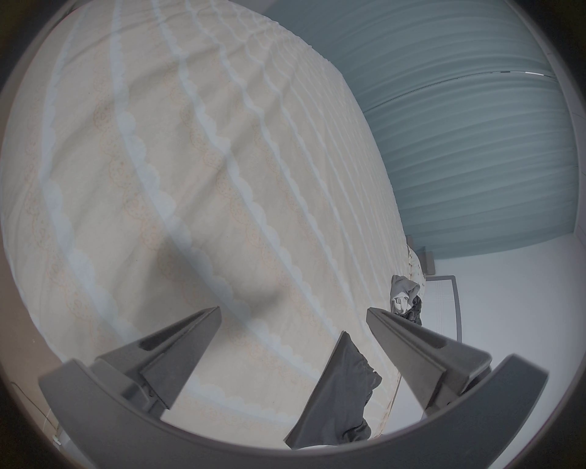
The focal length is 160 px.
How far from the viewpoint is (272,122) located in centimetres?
19.7

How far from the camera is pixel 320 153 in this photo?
282 mm

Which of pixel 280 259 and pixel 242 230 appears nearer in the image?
pixel 242 230

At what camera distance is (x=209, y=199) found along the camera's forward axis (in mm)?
128

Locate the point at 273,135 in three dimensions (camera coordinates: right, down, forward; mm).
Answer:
(-26, -136, 195)

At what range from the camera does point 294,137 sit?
0.230m

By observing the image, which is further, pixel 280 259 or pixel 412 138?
pixel 412 138

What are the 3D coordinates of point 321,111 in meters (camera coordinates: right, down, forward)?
(0.075, -0.309, 0.332)

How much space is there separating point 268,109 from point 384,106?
1.434 meters

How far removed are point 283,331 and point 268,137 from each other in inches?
9.45

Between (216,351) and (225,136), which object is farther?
(225,136)

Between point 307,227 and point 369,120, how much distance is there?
1.489 m

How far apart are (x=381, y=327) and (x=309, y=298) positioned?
0.460 ft

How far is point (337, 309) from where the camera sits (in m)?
0.254

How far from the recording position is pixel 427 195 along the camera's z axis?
1.182m

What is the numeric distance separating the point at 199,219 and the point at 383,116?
1.599 metres

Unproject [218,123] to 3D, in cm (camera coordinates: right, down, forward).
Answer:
(-7.8, -11.7, 13.7)

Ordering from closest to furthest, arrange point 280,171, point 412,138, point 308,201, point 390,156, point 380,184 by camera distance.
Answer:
point 280,171
point 308,201
point 380,184
point 412,138
point 390,156

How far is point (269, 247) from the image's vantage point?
0.558ft

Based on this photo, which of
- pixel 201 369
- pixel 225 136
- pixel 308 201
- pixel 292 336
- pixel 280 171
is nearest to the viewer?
pixel 201 369

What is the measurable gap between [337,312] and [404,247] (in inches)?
45.13

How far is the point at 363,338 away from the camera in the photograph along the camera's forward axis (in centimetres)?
32.9

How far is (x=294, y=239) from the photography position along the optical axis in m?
0.200
